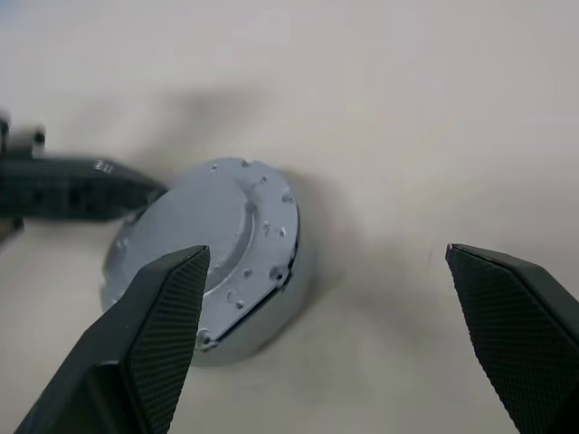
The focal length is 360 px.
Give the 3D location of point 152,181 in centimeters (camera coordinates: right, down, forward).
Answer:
(-6.4, -1.8, 17.2)

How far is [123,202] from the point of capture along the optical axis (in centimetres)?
15.9

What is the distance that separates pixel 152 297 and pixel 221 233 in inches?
3.06

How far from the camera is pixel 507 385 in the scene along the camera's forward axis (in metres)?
0.074

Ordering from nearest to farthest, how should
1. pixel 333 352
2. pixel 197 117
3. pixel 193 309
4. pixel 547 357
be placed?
pixel 547 357 → pixel 193 309 → pixel 333 352 → pixel 197 117

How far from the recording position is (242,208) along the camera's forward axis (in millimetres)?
147

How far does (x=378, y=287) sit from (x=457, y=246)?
0.055 m

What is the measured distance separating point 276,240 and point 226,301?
0.030 meters

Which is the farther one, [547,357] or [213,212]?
[213,212]

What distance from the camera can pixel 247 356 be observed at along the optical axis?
0.491 feet

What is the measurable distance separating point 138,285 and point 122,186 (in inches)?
3.86

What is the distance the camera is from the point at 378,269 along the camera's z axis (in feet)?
0.489

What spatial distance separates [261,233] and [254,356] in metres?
0.052

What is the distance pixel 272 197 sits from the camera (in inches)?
5.96

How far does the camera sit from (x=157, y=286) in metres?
0.070

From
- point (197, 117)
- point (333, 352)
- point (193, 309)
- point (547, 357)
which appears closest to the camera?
point (547, 357)

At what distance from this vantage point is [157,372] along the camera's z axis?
6.4 cm

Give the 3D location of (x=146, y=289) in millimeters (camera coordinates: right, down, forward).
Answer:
(-27, 14, 70)

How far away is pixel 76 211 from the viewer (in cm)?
15.6

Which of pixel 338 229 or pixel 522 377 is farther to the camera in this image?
pixel 338 229

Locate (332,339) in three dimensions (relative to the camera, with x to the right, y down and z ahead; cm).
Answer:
(1.9, 4.9, 14.2)

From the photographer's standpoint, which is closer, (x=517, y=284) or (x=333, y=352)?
(x=517, y=284)

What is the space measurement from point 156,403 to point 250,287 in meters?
0.068
